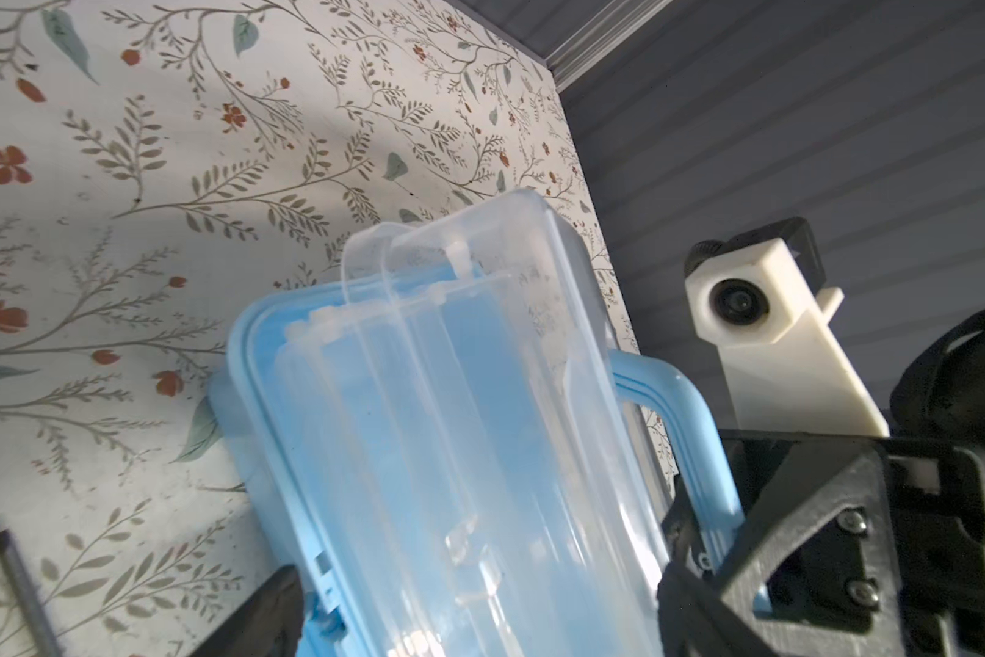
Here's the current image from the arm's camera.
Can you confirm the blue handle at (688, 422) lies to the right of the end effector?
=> Yes
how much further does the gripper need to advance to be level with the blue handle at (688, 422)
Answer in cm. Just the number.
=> 4.7
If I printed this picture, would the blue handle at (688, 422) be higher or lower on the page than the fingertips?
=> Higher
